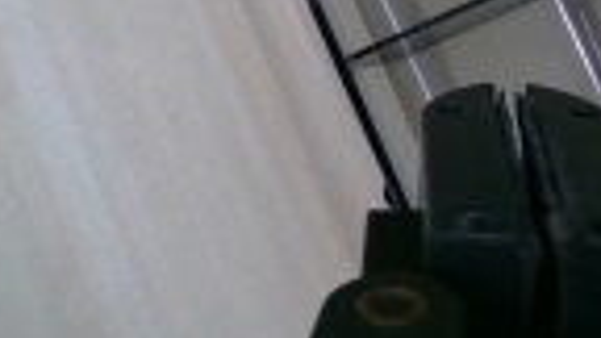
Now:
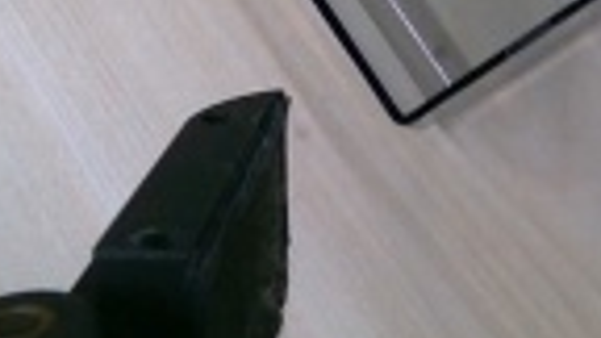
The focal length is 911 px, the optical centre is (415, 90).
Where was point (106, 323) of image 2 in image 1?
on the gripper
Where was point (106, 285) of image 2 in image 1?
on the gripper
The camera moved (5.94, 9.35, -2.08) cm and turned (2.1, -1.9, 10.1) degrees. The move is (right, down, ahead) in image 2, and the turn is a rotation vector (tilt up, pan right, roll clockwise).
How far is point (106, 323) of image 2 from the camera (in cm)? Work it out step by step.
Match in image 1: it moves with the camera, so can't triangulate
Depth by eye ~ 7.0 cm
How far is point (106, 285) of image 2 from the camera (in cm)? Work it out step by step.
Match in image 1: it moves with the camera, so can't triangulate
Depth by eye ~ 6.9 cm
